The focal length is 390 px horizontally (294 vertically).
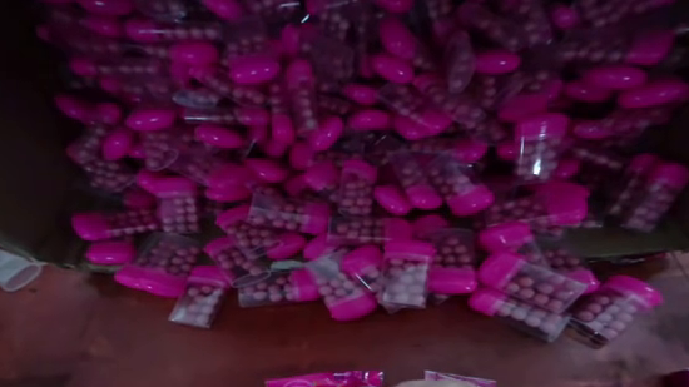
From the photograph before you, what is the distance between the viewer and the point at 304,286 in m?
0.307

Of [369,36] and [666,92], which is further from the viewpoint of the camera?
[369,36]

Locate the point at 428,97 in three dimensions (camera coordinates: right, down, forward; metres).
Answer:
(0.069, -0.101, 0.368)

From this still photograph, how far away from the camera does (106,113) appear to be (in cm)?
35.9

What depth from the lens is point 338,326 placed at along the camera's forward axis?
0.290 metres

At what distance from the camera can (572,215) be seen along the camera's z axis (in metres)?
0.300

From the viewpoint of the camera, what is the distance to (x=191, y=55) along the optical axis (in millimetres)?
349

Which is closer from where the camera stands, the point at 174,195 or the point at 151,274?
the point at 151,274

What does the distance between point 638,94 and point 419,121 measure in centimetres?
15.9

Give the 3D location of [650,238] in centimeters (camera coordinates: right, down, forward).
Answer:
(24.7, 4.9, 32.5)

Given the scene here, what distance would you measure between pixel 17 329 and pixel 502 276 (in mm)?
413

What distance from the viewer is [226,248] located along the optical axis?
0.340 m

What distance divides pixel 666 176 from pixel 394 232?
0.209 metres

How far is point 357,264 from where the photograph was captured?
300 mm

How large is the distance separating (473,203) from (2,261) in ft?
1.454

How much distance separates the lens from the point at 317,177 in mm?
360

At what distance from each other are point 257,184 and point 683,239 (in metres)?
0.356

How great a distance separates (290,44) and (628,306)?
38.0cm

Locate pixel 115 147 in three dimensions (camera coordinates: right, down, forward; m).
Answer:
(-0.197, -0.050, 0.355)

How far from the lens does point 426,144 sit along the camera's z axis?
39.2 cm
